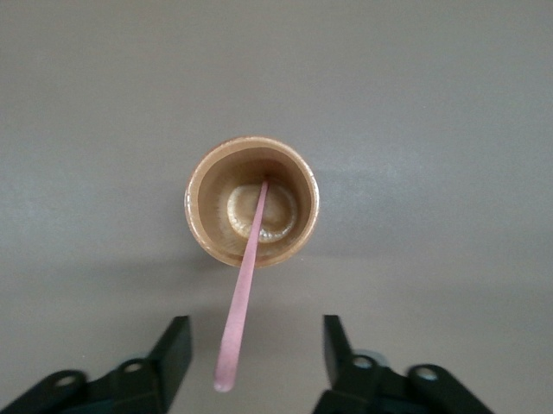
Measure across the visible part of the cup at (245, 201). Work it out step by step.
Real span ≈ 8.1 cm
Endpoints: (184, 199), (318, 204)
Span in the image = √((318 - 184)² + (204 - 199)²) = 134 px
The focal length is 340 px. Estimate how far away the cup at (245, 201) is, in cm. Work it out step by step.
Depth = focal length × real span / span in the image = 340 × 8.1 / 134 = 20.6 cm
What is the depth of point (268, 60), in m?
0.329
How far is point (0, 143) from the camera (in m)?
0.331
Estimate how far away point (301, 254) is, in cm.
32.3
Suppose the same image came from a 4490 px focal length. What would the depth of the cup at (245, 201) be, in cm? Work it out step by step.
Depth = focal length × real span / span in the image = 4490 × 8.1 / 134 = 271.4 cm
